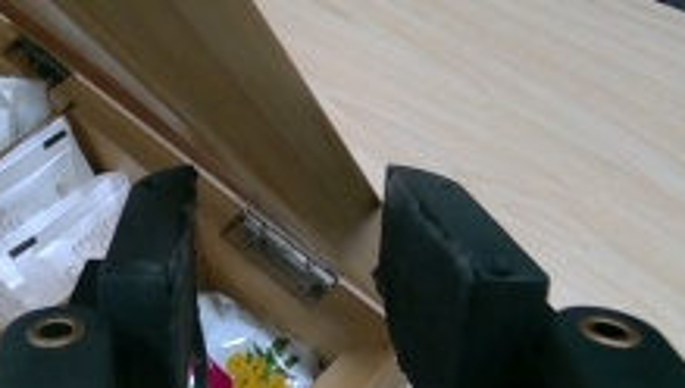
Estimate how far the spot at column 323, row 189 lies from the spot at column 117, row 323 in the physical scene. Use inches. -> About 1.3 inches.
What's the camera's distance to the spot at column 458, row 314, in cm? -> 7.7 centimetres.
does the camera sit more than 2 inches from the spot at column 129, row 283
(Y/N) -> Y
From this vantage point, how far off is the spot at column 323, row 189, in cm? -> About 9.3 centimetres.
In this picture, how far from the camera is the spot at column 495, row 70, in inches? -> 14.3 inches, roughly.
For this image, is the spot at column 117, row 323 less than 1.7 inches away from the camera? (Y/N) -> N
